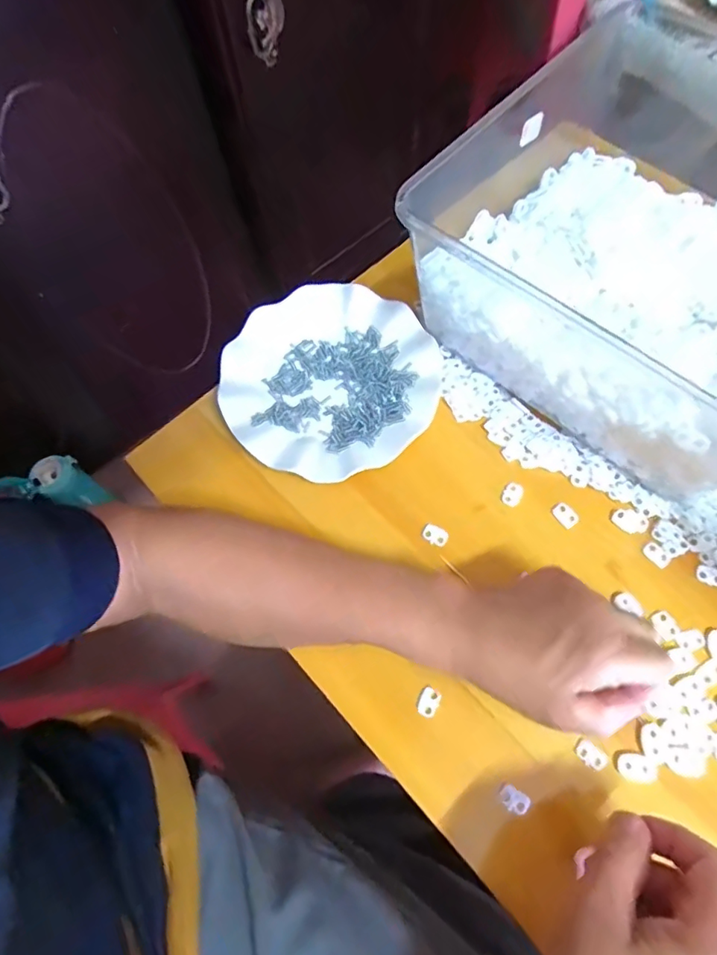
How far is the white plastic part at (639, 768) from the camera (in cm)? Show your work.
Endpoints: (616, 768), (658, 768)
Real size ≈ 2.7 cm
Size in pixels = 658 - 616 = 42 px
Focal length ≈ 520 px
Depth = focal length · real size / size in pixels = 520 · 2.7 / 42 = 33.4 cm
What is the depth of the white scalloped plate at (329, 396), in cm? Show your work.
Endpoints: (218, 383), (441, 383)
Real size ≈ 19.2 cm
Size in pixels = 441 - 218 = 223 px
Depth = focal length · real size / size in pixels = 520 · 19.2 / 223 = 44.8 cm
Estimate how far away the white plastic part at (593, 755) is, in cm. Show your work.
Endpoints: (577, 743), (606, 767)
Real size ≈ 2.5 cm
Size in pixels = √((606 - 577)² + (767 - 743)²) = 38 px
Depth = focal length · real size / size in pixels = 520 · 2.5 / 38 = 34.2 cm
